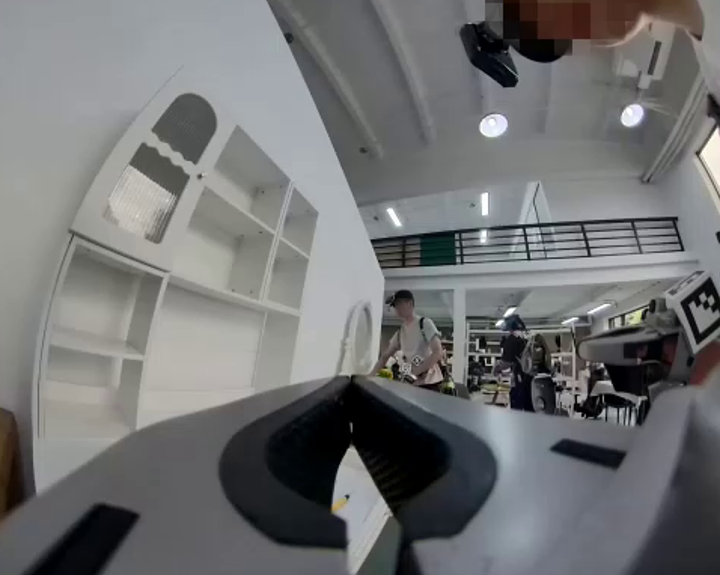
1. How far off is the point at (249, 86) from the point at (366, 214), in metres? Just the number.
5.579
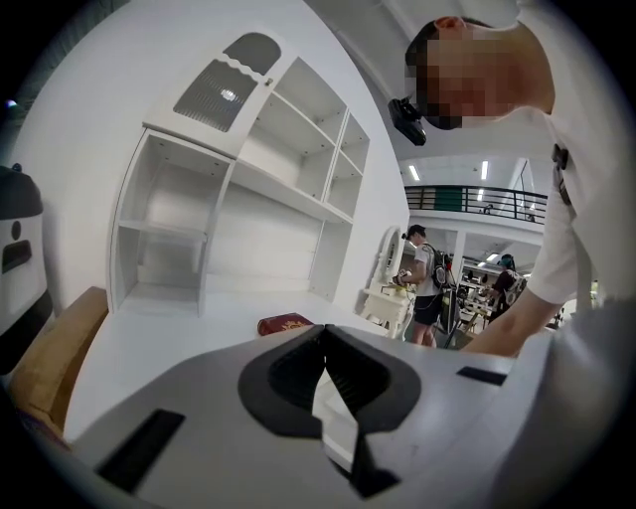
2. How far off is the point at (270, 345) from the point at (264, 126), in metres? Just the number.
0.870
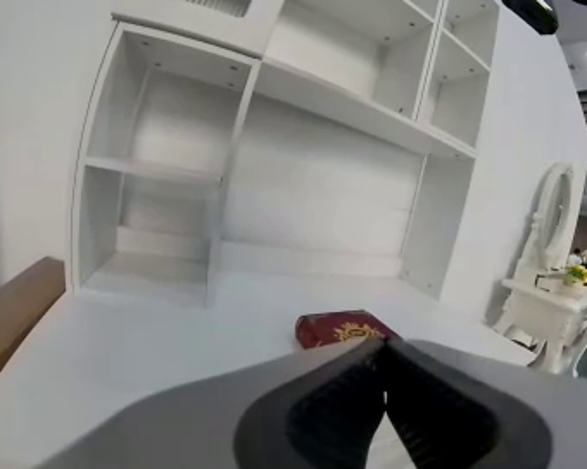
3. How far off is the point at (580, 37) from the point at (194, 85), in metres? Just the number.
5.690
